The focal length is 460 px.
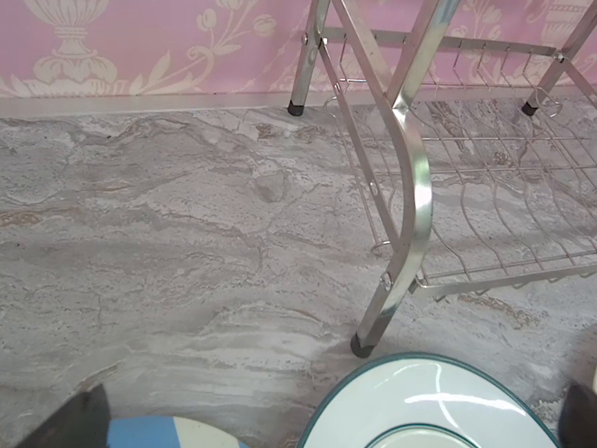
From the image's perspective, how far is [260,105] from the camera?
458 mm

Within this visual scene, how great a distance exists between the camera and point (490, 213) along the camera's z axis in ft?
1.458

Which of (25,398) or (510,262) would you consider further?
(510,262)

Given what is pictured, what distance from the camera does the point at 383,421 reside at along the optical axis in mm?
299

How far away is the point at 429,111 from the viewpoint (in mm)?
514

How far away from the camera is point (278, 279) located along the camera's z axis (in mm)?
359

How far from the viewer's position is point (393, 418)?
303 mm

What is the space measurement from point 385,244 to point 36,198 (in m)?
0.268

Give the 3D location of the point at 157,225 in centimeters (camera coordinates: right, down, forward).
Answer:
(-10.4, -0.2, 36.3)

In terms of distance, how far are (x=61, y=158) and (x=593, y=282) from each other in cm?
47.2

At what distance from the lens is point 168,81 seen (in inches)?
17.80

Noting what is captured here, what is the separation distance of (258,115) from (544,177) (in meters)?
0.318

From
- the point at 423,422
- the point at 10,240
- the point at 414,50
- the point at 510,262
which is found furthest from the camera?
the point at 510,262

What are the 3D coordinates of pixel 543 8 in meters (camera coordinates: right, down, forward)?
(0.296, -0.242, 0.511)

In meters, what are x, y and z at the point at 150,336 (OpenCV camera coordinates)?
(-0.092, 0.064, 0.319)

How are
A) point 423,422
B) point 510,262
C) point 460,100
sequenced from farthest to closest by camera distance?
1. point 460,100
2. point 510,262
3. point 423,422

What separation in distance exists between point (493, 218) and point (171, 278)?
11.68 inches

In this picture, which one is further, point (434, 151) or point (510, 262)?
point (434, 151)

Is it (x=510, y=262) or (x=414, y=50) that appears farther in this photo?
(x=510, y=262)

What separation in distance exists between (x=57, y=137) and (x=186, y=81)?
0.127m

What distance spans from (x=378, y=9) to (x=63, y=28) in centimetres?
29.0

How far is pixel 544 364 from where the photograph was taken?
0.369 metres

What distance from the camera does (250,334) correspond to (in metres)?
0.334
